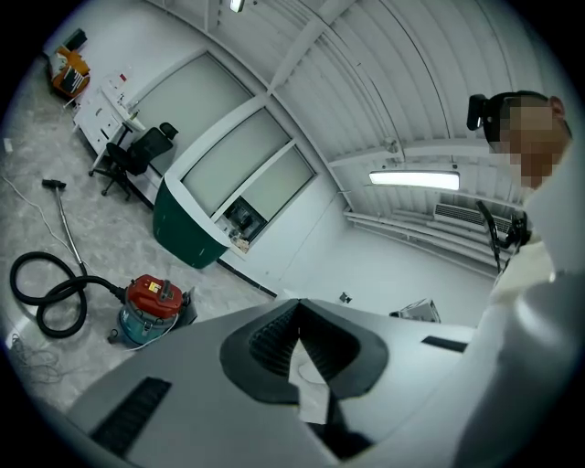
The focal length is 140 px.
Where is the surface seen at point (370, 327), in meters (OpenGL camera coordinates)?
(0.042, -0.053, -0.063)

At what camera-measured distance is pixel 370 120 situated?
53.45 inches

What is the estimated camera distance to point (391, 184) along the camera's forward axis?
1.61m

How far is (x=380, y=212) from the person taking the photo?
2670 millimetres

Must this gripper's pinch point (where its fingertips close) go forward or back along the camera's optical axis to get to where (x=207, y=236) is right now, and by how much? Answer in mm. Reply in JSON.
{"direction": "forward", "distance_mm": 1354}

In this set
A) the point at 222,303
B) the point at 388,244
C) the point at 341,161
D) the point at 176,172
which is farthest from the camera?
the point at 388,244

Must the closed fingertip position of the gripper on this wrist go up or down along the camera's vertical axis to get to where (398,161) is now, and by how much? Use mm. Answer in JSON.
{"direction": "up", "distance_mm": 1061}

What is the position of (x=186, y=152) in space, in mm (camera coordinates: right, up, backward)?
(-1641, 1233, -1600)

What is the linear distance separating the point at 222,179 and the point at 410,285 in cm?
351.1

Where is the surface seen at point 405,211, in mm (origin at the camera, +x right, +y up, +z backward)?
(1955, 391, -2079)

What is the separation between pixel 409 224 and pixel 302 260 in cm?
215.7

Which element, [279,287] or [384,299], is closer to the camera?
[384,299]

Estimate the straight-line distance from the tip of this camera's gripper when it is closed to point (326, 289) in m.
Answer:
2.81

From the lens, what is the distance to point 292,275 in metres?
2.95

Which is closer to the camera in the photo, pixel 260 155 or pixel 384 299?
pixel 384 299

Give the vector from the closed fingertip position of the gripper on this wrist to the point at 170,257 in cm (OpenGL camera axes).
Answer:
(-148.3, -22.8, -118.9)

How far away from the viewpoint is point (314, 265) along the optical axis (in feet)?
10.32

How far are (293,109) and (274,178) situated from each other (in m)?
1.30

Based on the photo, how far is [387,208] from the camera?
8.040 ft

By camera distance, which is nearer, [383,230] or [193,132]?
[193,132]

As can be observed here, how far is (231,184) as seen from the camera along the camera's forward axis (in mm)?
2163

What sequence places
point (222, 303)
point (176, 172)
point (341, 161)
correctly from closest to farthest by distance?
point (222, 303) < point (176, 172) < point (341, 161)

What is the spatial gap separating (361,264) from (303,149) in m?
2.51

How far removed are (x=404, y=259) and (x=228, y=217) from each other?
10.634 feet

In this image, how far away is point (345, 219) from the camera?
3278 mm

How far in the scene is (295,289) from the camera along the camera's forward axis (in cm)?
307.4

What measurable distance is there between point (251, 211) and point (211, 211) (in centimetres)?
71.0
